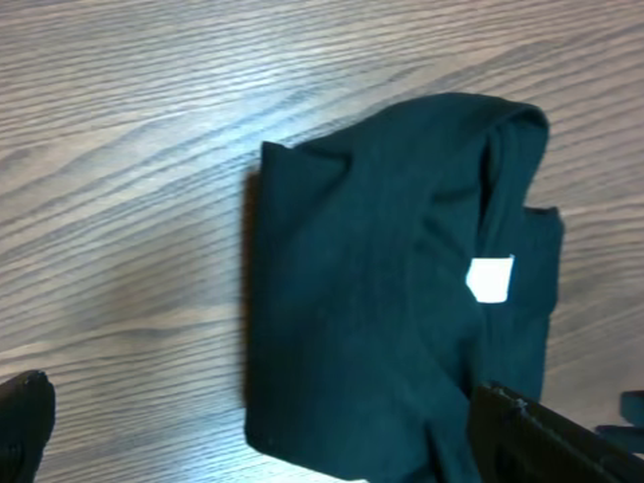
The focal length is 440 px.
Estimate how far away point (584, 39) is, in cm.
30.8
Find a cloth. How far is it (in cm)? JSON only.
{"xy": [392, 196], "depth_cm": 21.8}
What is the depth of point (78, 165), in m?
0.27
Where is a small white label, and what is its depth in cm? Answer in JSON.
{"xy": [487, 277], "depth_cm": 25.6}
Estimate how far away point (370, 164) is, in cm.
21.9
